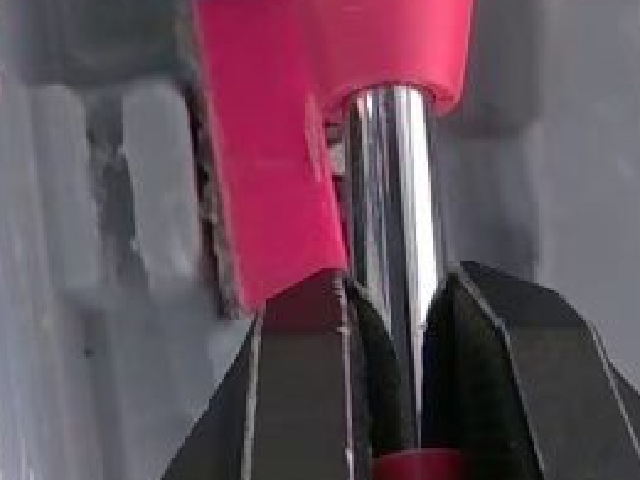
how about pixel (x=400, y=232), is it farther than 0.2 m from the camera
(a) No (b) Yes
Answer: a
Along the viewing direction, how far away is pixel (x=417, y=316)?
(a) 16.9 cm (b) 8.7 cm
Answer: b
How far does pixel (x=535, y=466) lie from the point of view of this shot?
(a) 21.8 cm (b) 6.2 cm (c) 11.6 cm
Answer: b
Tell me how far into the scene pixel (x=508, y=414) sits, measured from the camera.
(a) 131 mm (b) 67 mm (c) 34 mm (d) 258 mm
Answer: b
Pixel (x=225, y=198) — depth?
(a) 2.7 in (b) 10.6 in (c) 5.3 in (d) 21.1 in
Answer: c
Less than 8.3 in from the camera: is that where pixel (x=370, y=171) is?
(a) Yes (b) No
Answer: a
